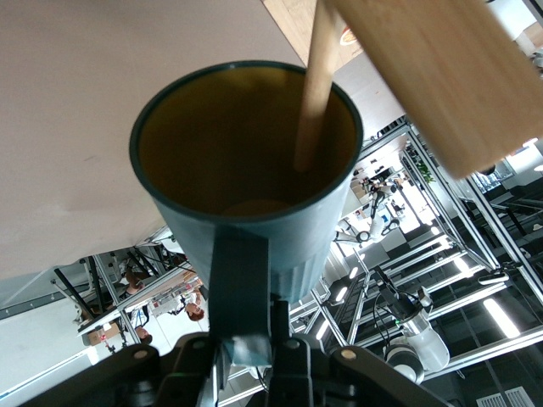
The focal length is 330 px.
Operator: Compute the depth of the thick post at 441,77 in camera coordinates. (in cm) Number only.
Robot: 6.6
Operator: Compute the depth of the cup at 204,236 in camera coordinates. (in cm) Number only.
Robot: 10.4
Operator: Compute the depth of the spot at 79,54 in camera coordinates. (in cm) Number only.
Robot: 34.3
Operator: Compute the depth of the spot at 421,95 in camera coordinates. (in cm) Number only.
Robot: 6.9
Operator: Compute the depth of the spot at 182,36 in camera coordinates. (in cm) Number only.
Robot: 39.6
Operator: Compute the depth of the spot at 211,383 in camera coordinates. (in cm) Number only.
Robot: 10.6
